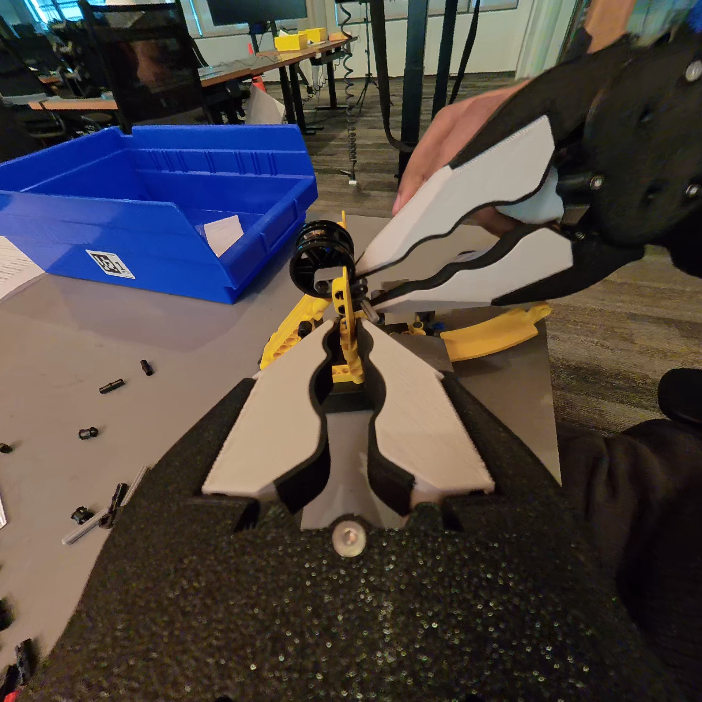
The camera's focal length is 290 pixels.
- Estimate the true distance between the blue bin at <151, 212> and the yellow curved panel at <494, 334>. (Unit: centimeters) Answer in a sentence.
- As the crow flies, the blue bin at <151, 212> to the yellow curved panel at <494, 334> is 25.6 centimeters.
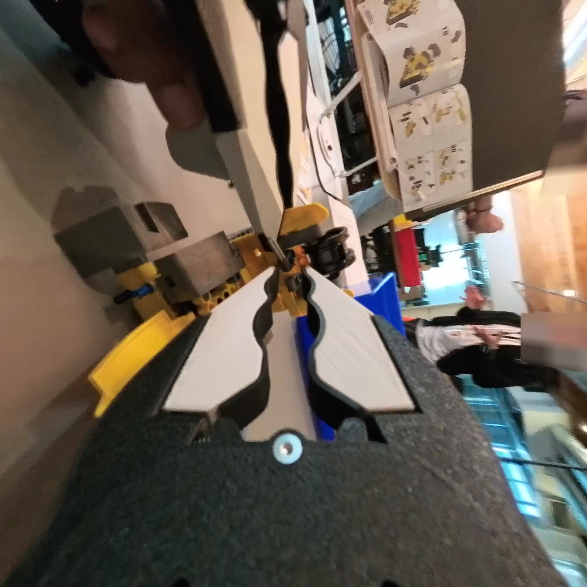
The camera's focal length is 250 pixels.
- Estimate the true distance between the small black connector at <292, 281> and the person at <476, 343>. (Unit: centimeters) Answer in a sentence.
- As the crow flies, the small black connector at <292, 281> to the person at <476, 343> is 176.8 centimeters.
